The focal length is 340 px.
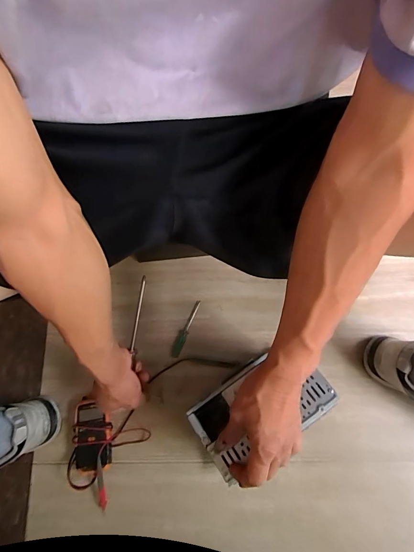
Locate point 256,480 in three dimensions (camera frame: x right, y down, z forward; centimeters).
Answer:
(5.4, 22.2, 37.4)

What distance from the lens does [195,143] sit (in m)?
0.333

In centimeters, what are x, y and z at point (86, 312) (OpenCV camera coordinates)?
(-13.3, 4.0, 38.0)

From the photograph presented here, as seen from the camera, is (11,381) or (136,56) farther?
(11,381)

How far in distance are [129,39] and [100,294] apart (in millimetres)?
244

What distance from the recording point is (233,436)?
1.362ft

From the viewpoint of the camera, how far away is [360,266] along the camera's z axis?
0.300m

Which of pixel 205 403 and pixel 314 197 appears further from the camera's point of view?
pixel 205 403

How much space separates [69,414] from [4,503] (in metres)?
0.165

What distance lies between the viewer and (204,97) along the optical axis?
1.040 feet

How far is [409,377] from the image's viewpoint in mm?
542

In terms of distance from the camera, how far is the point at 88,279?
35.7 cm

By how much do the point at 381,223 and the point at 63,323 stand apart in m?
0.321

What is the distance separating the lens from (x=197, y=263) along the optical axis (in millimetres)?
694

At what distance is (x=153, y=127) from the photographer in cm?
31.8

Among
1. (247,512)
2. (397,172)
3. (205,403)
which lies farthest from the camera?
(247,512)

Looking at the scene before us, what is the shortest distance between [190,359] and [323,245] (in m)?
0.430

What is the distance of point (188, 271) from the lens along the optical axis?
2.267ft

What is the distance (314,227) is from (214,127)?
134 mm

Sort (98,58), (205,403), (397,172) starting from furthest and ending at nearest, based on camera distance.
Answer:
1. (205,403)
2. (98,58)
3. (397,172)

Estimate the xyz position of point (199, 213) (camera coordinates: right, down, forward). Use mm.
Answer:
(-8, -70, 386)

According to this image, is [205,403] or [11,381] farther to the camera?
[11,381]

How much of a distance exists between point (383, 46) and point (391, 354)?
495 millimetres
